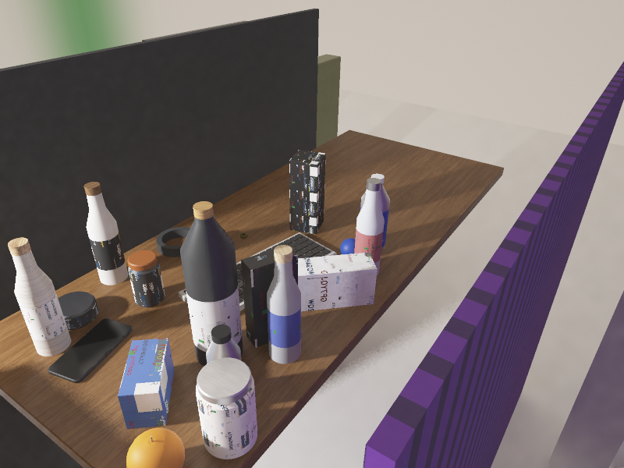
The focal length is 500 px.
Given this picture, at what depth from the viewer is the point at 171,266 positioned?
116.3 centimetres

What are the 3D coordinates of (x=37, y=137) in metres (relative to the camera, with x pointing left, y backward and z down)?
(0.613, -1.107, -0.215)

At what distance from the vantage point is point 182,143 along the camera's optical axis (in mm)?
1472

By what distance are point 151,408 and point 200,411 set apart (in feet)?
0.35

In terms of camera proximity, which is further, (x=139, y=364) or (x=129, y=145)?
(x=129, y=145)

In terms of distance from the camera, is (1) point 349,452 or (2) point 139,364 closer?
(2) point 139,364

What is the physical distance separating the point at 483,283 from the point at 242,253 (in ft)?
2.76

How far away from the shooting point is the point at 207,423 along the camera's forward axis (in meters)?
0.71

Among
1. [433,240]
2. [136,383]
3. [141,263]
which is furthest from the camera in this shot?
[433,240]

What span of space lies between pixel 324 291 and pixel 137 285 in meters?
0.38

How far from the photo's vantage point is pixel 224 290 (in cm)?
81.5

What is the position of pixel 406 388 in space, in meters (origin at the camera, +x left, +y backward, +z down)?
(-0.064, -0.337, 0.104)

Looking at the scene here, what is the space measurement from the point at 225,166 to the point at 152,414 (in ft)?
3.36

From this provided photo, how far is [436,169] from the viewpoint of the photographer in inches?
64.92

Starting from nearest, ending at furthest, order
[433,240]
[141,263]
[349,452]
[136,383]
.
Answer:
[136,383]
[141,263]
[433,240]
[349,452]

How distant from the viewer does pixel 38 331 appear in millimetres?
883

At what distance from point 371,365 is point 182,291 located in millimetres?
1309

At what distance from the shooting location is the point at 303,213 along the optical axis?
50.00 inches

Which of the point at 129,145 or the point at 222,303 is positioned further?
the point at 129,145

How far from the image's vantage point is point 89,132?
1209 mm

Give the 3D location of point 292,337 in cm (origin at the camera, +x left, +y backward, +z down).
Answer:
(3.5, -88.0, 18.3)

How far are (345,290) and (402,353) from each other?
132.1 cm

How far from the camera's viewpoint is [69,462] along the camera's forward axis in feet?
4.90
